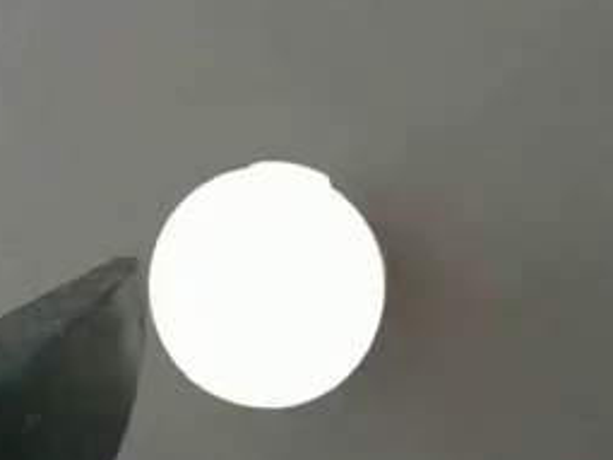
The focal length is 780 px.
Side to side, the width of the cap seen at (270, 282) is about 1.9 in.
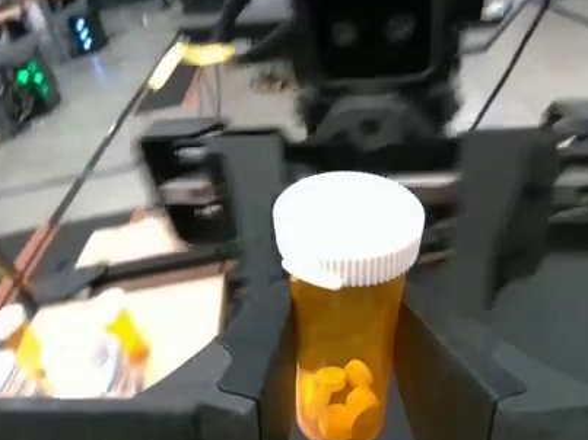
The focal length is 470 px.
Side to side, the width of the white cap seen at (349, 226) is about 1.0 in.
